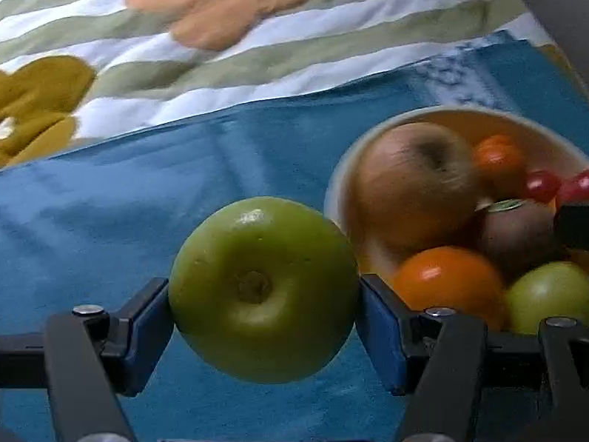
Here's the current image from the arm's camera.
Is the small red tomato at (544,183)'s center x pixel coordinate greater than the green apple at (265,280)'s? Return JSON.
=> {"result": "yes"}
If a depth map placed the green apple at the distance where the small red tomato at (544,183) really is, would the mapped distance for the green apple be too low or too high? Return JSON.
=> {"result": "too high"}
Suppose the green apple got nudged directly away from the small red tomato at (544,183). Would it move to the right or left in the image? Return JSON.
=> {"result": "left"}
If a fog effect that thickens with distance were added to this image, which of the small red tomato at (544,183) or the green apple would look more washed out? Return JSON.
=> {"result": "the small red tomato"}
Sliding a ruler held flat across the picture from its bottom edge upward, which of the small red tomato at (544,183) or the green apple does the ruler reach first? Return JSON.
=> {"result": "the green apple"}
